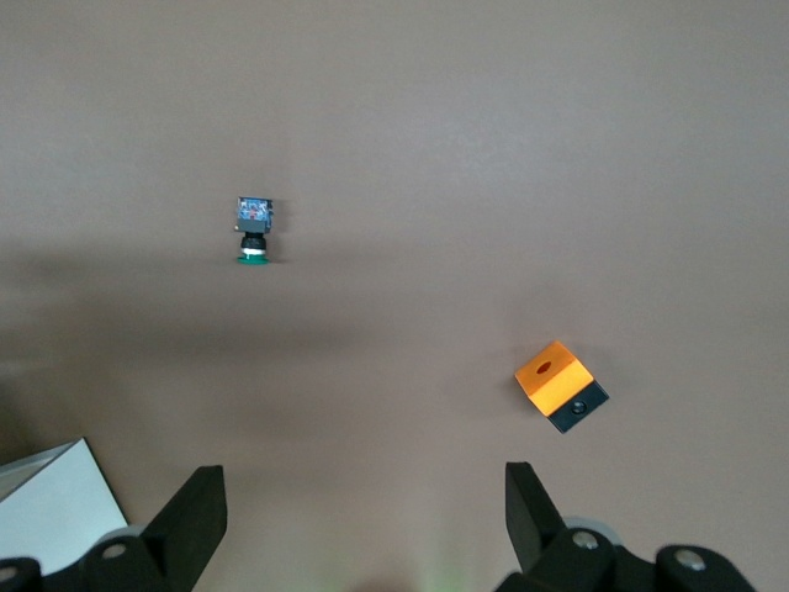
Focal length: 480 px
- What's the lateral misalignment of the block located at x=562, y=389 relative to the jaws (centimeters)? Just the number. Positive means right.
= 20.7
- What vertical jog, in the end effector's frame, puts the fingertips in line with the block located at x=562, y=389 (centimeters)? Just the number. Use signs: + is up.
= -9.1
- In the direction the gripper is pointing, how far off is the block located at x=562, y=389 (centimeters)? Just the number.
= 38.0
